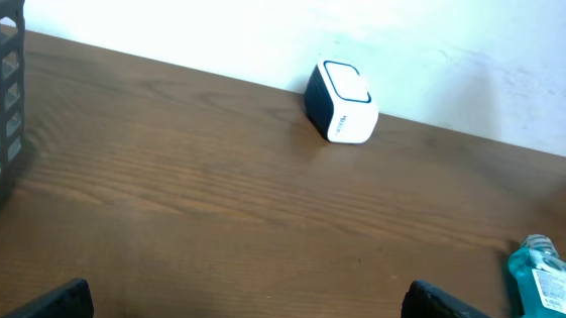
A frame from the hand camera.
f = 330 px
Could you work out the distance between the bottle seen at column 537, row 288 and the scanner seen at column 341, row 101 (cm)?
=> 30.8 cm
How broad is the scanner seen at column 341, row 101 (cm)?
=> 12.0 cm
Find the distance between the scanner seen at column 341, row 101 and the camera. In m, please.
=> 0.472 m
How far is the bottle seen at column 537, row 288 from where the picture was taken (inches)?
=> 12.8 in
